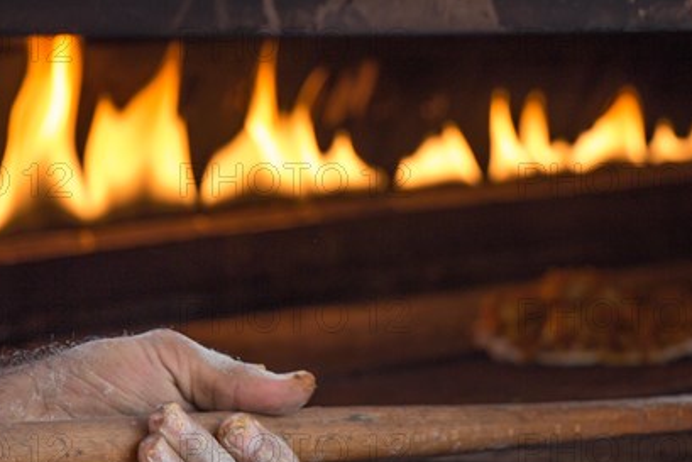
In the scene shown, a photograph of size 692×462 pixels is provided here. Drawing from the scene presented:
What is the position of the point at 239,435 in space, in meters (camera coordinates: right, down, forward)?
(-0.11, 0.21, 3.25)

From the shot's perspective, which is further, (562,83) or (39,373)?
(562,83)

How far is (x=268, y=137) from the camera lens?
6.86 m

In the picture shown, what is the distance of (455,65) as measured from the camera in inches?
306

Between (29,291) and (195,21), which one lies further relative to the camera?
(29,291)

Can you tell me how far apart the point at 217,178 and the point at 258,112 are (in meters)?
0.22

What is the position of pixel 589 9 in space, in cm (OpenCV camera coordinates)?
(35, -31, 458)

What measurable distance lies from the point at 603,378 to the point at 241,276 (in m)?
1.15

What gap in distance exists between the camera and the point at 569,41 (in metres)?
7.88

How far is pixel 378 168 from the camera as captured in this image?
7.52 meters

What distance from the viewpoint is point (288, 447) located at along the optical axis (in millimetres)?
3345

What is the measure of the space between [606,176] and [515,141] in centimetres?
37

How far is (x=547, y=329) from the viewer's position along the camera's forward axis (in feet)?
21.5

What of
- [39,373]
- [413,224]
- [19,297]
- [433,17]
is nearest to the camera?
[39,373]

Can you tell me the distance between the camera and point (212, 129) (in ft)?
22.7

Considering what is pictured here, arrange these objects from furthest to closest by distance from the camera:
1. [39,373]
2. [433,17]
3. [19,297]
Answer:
[19,297] → [433,17] → [39,373]

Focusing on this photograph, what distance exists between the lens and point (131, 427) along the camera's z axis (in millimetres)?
3215

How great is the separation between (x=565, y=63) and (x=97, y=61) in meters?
1.68

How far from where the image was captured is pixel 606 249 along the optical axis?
809 centimetres

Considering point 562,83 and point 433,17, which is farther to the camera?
point 562,83

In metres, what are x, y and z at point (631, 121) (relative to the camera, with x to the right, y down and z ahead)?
(0.71, -0.27, 8.02)

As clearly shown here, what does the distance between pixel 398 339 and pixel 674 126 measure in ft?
5.32

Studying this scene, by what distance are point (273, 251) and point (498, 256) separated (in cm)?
90
